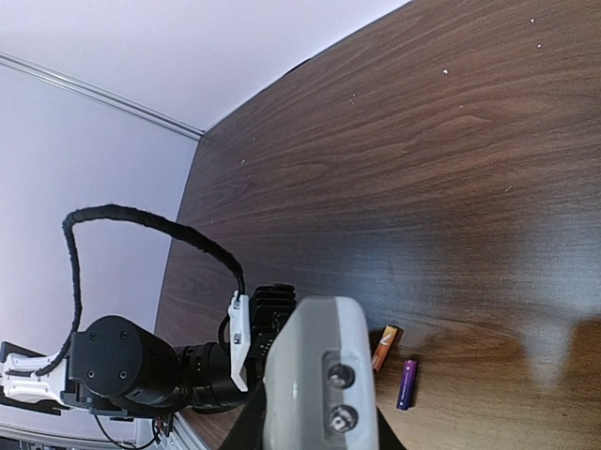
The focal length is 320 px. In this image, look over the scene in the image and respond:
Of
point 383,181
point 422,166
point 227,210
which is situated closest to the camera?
point 422,166

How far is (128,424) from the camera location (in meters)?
0.731

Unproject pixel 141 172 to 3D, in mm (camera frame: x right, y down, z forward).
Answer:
(-481, -148, 845)

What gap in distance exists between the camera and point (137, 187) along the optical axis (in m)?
0.835

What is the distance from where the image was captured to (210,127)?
90.6 centimetres

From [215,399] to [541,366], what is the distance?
245 millimetres

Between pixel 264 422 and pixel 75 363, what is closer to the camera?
pixel 264 422

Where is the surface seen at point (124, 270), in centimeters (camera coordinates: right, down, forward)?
(-50.7, 13.3, 79.2)

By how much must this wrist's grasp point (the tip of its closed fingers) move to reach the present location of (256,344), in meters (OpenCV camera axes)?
(-0.030, 0.018, 0.087)

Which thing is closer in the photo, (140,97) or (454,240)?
(454,240)

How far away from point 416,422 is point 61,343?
0.888m

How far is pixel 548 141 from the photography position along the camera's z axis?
194 millimetres

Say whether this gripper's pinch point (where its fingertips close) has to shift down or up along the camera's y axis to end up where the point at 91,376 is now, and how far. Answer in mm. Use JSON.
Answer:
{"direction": "down", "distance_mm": 46}

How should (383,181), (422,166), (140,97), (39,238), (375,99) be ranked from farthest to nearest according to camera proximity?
1. (140,97)
2. (39,238)
3. (375,99)
4. (383,181)
5. (422,166)

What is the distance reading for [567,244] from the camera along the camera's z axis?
16.9cm

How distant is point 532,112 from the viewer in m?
0.208

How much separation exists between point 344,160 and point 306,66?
10.26 inches

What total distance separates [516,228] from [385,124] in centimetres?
19.1

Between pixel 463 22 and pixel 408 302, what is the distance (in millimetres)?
314

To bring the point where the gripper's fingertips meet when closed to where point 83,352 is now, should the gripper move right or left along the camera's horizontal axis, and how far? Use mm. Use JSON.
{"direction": "left", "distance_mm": 153}

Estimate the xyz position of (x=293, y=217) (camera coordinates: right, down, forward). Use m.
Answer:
(-0.015, -0.007, 0.423)

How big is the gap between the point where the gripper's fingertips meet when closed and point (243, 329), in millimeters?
98

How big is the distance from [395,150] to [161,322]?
709 millimetres

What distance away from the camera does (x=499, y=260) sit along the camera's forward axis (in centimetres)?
20.9

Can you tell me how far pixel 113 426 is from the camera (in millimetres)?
700

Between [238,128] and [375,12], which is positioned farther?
[238,128]

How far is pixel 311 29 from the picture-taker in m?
0.482
